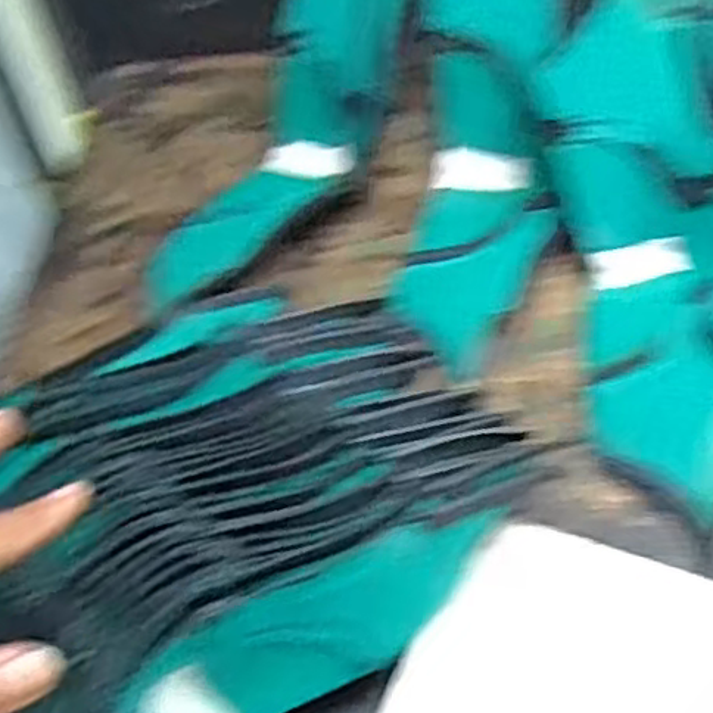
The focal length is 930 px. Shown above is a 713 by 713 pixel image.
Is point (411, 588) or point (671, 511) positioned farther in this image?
point (671, 511)

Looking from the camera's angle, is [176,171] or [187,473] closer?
[187,473]

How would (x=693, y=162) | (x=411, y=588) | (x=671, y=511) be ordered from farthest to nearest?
(x=693, y=162) > (x=671, y=511) > (x=411, y=588)

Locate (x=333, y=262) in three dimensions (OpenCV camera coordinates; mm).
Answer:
(-11, -50, 535)

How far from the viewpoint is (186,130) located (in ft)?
2.126

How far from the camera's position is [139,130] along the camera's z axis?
645mm

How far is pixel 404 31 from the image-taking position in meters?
0.558

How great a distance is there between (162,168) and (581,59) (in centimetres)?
28.0

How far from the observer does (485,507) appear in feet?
1.151

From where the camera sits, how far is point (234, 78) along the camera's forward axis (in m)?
0.682

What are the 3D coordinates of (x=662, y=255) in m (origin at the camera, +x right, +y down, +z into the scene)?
(0.158, -0.051, 0.474)

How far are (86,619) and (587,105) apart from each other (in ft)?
1.132

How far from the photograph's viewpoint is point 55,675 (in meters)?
0.264

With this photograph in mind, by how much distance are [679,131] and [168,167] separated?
325 mm

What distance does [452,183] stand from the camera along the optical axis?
0.570 metres

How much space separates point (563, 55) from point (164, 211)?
0.265m

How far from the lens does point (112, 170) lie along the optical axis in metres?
0.631

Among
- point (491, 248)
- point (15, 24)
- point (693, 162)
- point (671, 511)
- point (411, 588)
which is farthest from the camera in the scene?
point (15, 24)

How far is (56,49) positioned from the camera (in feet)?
2.183

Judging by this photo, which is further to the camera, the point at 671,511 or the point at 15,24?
the point at 15,24

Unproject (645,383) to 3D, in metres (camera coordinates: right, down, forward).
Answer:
(0.139, 0.013, 0.436)

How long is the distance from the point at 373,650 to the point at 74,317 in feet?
0.978

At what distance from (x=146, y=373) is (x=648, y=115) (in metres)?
0.275
